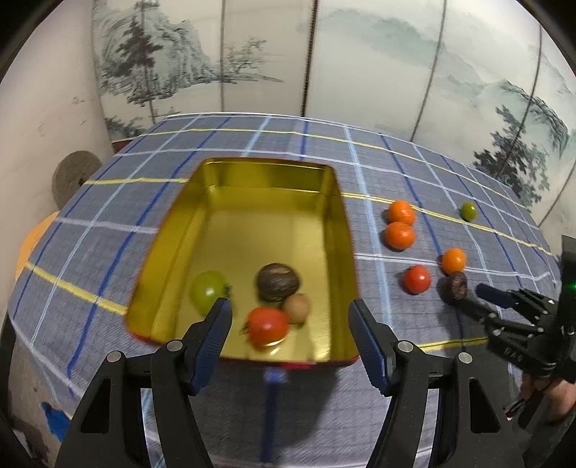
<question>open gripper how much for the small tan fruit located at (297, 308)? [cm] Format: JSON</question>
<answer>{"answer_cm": 2.2}</answer>
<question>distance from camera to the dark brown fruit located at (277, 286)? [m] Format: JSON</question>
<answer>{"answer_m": 0.182}</answer>
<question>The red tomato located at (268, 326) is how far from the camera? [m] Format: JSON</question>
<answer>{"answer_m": 0.158}</answer>
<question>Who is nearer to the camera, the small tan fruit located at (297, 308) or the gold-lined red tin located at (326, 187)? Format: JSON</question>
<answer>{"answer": "small tan fruit"}</answer>
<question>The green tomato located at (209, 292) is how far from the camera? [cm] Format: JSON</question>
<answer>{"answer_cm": 16.8}</answer>
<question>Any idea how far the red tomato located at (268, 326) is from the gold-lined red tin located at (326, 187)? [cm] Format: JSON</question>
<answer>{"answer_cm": 20.4}</answer>
